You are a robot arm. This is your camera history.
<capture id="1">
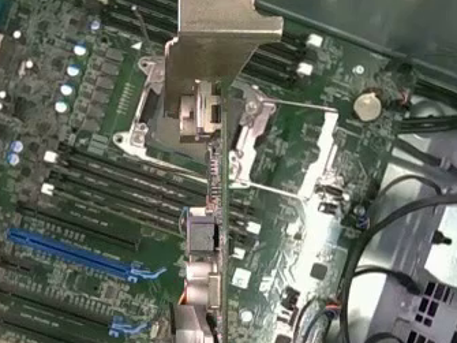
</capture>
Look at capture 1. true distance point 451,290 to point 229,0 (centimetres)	32.0
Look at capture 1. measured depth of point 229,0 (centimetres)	12.8
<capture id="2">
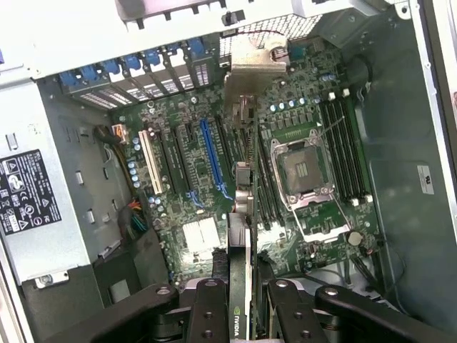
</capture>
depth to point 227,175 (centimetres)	38.6
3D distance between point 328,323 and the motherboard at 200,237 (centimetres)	29.5
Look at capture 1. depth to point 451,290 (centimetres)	38.1
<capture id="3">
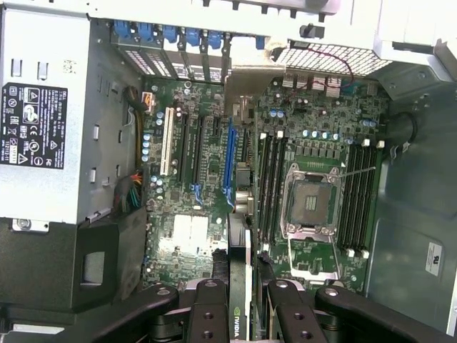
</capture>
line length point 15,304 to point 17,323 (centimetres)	2.6
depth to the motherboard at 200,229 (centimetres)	37.3
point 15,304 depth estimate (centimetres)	23.1
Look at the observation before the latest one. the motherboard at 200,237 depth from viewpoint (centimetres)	38.6
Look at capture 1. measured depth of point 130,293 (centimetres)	37.6
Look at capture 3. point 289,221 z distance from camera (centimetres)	37.7
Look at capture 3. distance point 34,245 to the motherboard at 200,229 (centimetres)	19.1
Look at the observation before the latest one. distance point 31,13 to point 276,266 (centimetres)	48.6
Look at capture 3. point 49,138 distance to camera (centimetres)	22.0
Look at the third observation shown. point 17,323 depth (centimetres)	24.2
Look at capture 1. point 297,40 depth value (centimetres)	39.6
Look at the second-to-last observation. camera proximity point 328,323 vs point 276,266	point 328,323
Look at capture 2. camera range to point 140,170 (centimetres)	38.1
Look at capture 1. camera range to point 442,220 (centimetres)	32.6
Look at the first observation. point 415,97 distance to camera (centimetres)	42.4
